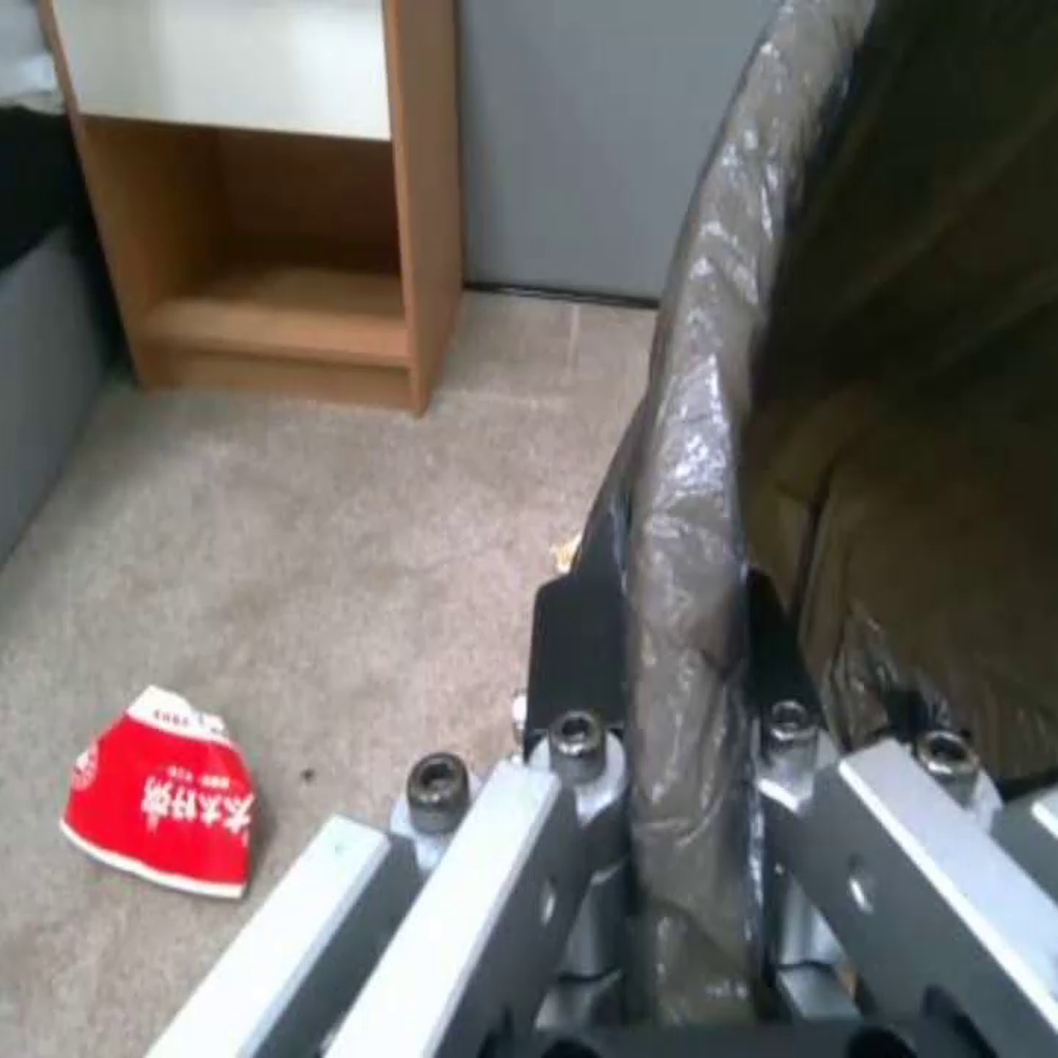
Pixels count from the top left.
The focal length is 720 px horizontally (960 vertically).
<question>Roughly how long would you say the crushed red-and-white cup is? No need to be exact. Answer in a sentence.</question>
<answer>End to end, the crushed red-and-white cup spans about 6 inches.</answer>
